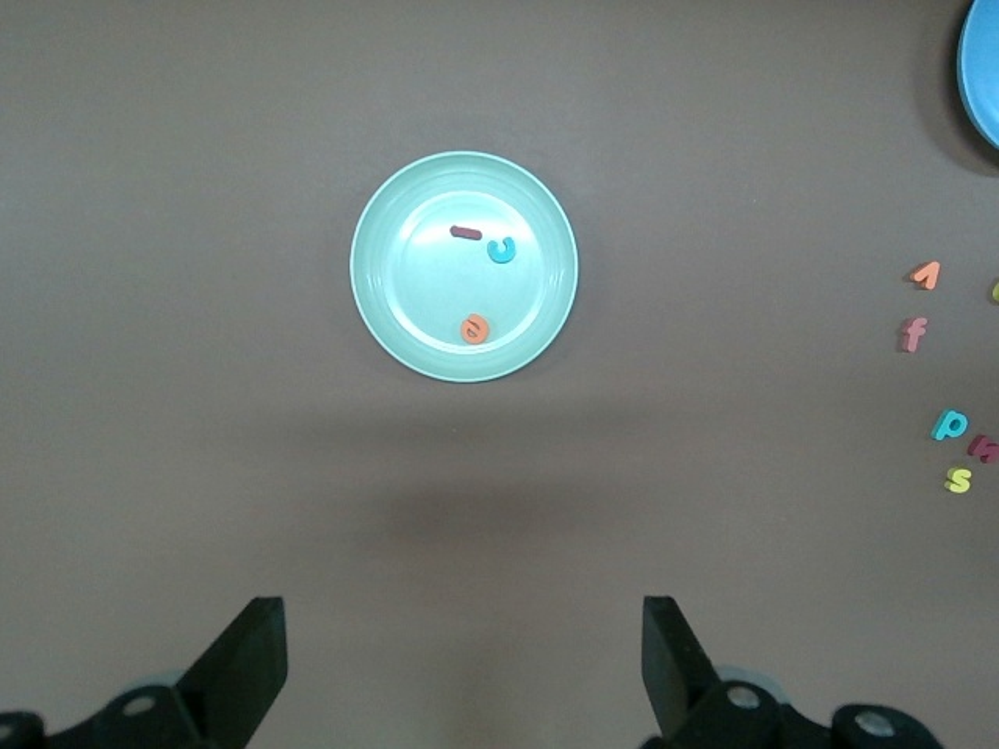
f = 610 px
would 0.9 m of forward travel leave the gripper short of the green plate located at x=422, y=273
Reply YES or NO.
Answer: NO.
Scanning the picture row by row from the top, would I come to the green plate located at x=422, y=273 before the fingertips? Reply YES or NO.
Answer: YES.
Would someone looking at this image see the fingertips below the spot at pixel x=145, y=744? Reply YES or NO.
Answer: NO.
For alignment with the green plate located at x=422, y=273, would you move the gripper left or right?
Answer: Left.
